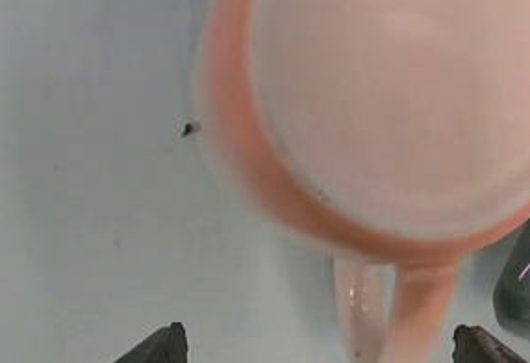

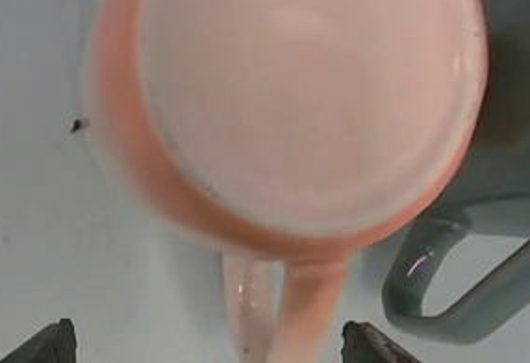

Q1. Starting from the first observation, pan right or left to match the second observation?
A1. Right

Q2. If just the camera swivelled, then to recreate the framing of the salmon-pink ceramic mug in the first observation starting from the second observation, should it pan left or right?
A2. Left

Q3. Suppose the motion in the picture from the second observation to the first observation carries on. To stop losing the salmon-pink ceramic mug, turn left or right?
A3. Right

